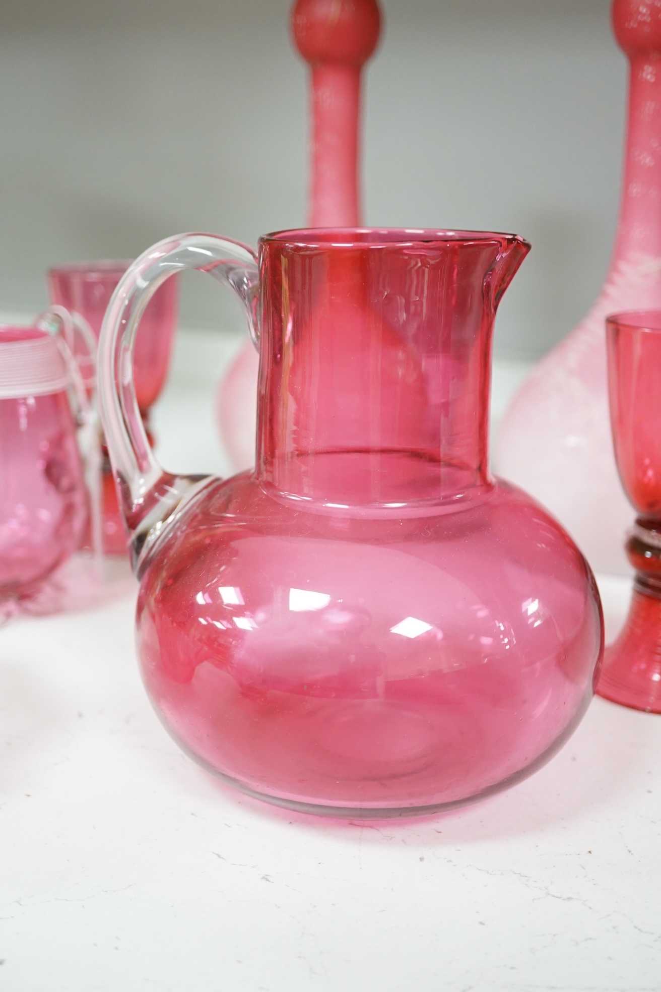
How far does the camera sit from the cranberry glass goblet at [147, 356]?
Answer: about 61.7 cm
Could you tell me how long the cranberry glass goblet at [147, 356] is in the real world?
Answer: about 12.3 cm
